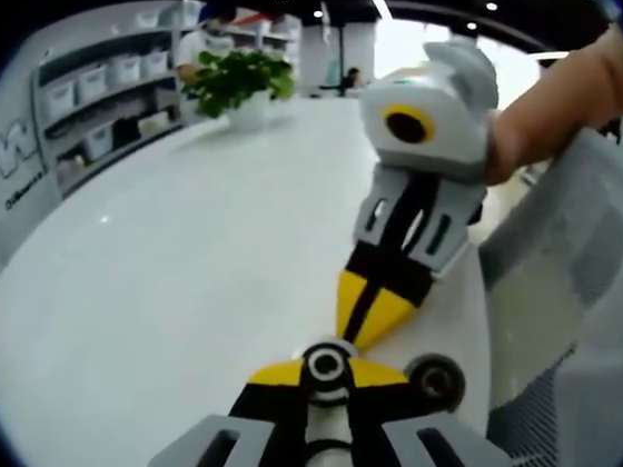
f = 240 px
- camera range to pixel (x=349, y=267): 15.0 cm.
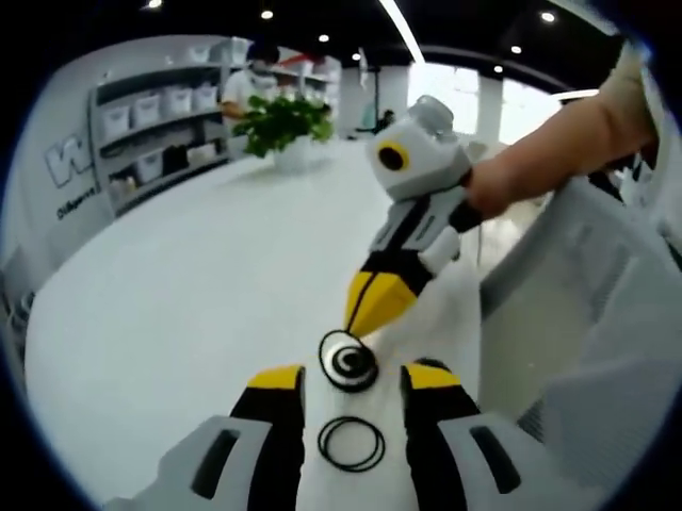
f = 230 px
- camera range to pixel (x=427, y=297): 25.2 cm.
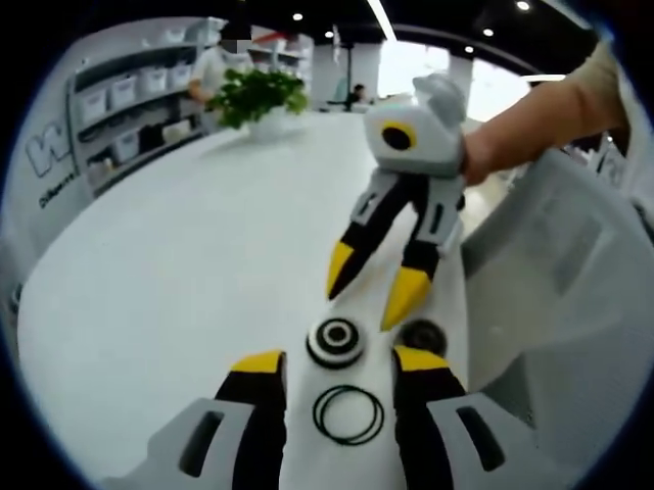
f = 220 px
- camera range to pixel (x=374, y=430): 11.2 cm.
